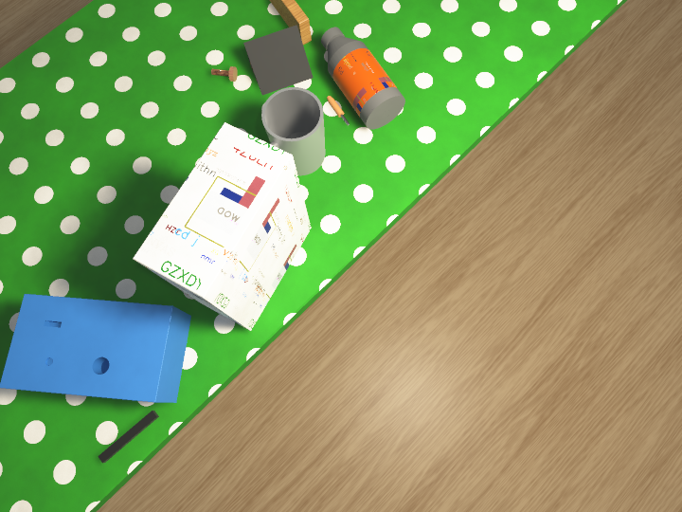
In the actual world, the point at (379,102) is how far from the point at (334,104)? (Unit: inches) 3.2
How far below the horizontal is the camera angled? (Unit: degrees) 73
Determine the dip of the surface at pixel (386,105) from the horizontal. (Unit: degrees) 89
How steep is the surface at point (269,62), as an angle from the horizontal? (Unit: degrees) 42
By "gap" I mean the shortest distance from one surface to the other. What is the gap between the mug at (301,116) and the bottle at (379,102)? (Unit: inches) 2.1
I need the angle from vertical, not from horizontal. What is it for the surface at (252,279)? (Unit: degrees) 0
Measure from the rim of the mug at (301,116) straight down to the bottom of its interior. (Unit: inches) 3.5
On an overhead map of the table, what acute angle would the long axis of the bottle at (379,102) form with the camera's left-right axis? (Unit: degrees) 59
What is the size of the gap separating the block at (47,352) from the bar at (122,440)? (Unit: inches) 0.4
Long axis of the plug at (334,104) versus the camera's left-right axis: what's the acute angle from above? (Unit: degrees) 58
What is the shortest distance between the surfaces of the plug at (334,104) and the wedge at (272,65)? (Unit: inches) 1.6
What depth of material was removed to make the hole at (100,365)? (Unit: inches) 0.7
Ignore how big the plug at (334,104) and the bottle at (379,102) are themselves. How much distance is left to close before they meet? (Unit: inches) 0.6
